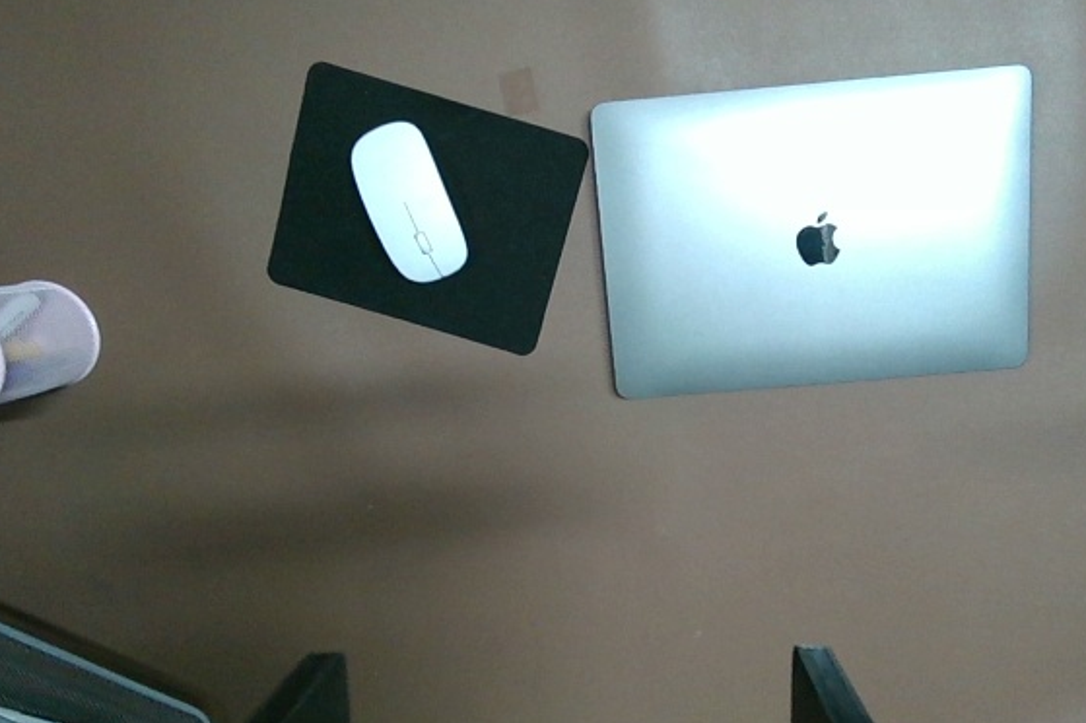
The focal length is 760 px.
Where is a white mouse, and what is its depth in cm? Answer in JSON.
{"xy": [403, 189], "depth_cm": 52.0}
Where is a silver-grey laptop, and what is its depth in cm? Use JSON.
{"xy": [803, 236], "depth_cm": 53.5}
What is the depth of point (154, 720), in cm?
59.0
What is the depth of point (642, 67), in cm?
52.1
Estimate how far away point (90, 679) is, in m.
0.58
